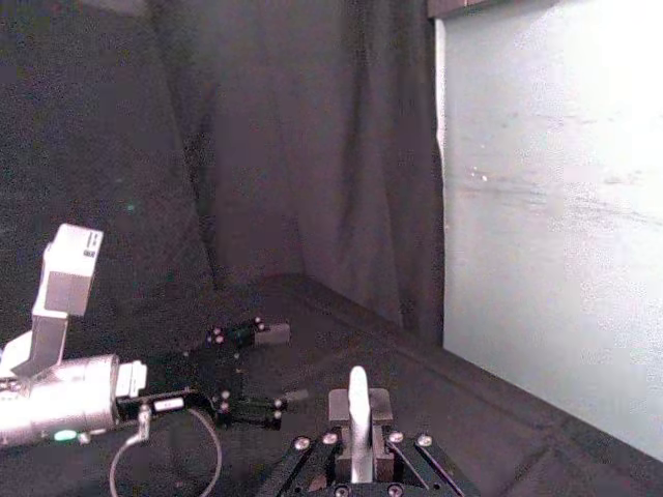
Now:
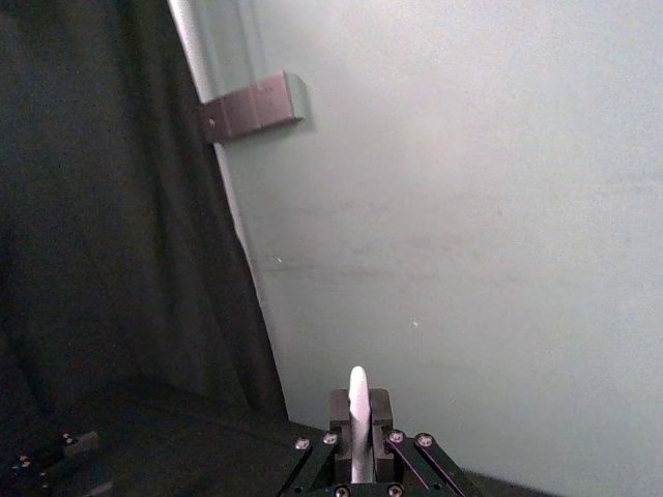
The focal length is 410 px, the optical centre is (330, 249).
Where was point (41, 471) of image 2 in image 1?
[235, 353]
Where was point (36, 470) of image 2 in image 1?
[230, 350]
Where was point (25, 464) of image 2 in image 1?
[218, 339]
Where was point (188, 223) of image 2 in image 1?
[384, 117]
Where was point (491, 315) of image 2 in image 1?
out of view
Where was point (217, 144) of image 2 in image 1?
[438, 20]
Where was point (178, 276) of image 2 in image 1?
[362, 178]
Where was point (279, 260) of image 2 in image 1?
[484, 178]
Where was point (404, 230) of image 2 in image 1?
out of view
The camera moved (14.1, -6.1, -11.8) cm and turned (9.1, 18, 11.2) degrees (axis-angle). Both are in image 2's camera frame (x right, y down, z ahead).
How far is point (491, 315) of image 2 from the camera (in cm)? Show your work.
Same point in image 1: out of view, so can't triangulate
Depth by eye ≈ 72.7 cm
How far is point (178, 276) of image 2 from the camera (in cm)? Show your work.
Same point in image 1: (362, 178)
Lens distortion: small
Corrected for the turn = (362, 178) rotated by (-9.1, -18, -11.2) degrees = (224, 251)
Disparity in x = 224 - 178 = 46 px
Pixels from centre = 224 - 330 = -106 px
Depth = (focal length * move right - pixels from centre * move ahead) / disparity = (410 * 14.1 - (-106) * (-11.8)) / 46 = (5781 - 1250.8) / 46 = 4530.2 / 46 = 98.5 cm
